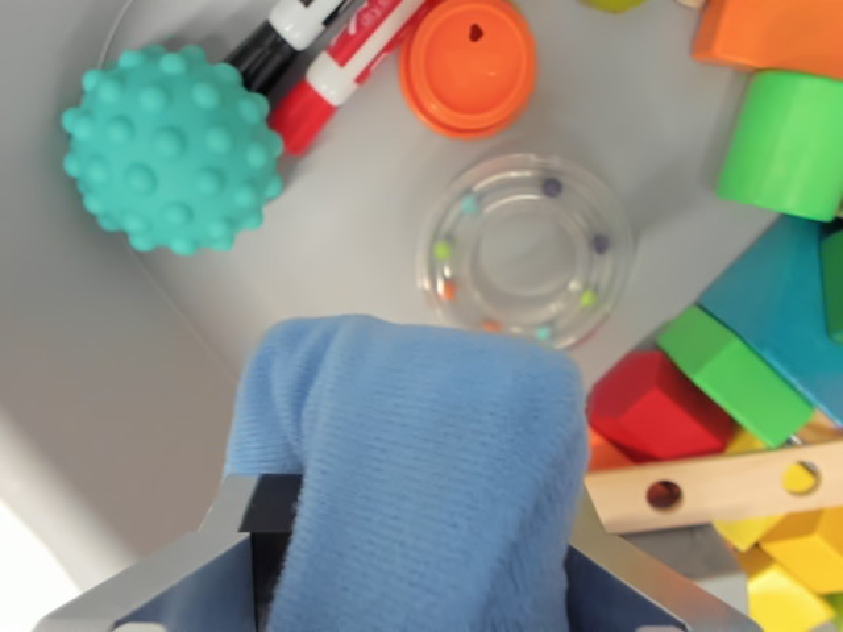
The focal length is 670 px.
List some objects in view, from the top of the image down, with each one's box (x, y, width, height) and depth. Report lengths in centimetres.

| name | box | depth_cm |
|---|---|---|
| orange plastic lid | [400, 0, 136, 138] | 22.3 |
| orange toy block | [693, 0, 150, 79] | 23.0 |
| red marker | [269, 0, 156, 155] | 23.2 |
| black marker | [225, 0, 125, 96] | 23.4 |
| teal spiky ball | [62, 46, 220, 209] | 20.1 |
| green toy block | [718, 71, 125, 152] | 22.8 |
| blue toy block | [699, 217, 144, 207] | 24.0 |
| green toy block | [657, 307, 157, 141] | 24.5 |
| red toy block | [587, 350, 145, 110] | 25.7 |
| orange toy block | [589, 428, 46, 43] | 28.0 |
| yellow toy block | [713, 428, 71, 124] | 29.1 |
| wooden strip with holes | [585, 441, 258, 92] | 25.7 |
| yellow toy block | [760, 508, 83, 86] | 27.7 |
| yellow toy block | [739, 548, 96, 84] | 30.2 |

